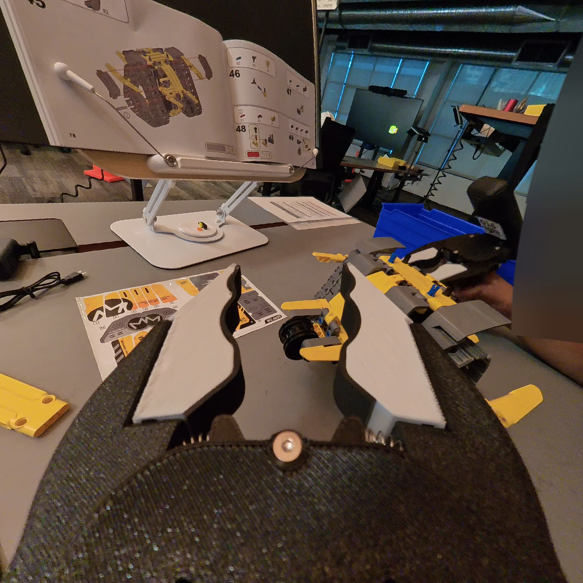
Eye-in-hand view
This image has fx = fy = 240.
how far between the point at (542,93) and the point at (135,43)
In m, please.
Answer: My estimate is 6.965 m.
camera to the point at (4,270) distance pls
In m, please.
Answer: Around 0.250 m.
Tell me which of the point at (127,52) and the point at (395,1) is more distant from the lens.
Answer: Probably the point at (395,1).
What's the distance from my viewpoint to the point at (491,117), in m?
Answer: About 1.286 m from the camera.
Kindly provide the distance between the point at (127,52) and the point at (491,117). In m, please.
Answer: ~1.748 m
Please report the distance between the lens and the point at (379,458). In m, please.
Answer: Depth: 0.050 m.
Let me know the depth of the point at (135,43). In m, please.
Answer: Its depth is about 0.223 m.
